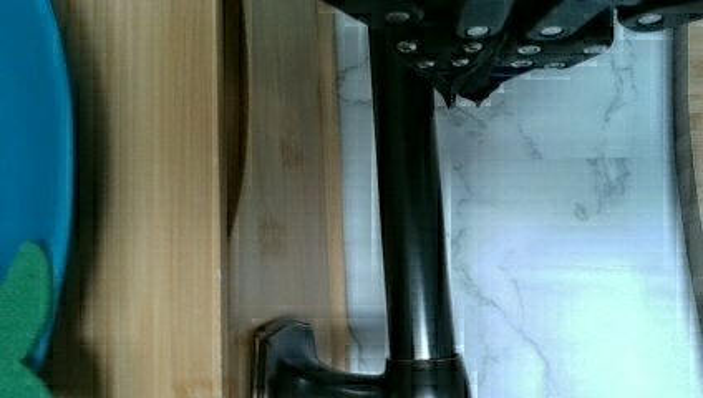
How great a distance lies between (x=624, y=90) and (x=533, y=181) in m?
0.053

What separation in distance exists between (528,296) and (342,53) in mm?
141

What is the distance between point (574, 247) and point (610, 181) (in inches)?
1.24

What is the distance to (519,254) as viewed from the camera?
221 mm

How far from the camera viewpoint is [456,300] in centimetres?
22.6

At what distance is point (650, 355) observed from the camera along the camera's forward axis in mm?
202

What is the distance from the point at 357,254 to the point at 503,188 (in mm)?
72

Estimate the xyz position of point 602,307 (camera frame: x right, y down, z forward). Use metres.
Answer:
(0.099, 0.046, 0.209)

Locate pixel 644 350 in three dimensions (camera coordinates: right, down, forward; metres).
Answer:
(0.113, 0.062, 0.203)

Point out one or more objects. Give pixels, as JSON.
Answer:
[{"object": "dark handle", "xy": [412, 216]}]

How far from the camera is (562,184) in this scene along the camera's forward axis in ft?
0.721

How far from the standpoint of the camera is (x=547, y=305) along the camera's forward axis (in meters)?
0.215

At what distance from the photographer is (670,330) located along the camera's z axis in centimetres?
20.1

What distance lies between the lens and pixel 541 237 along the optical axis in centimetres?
21.9

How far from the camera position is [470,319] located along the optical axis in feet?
0.733
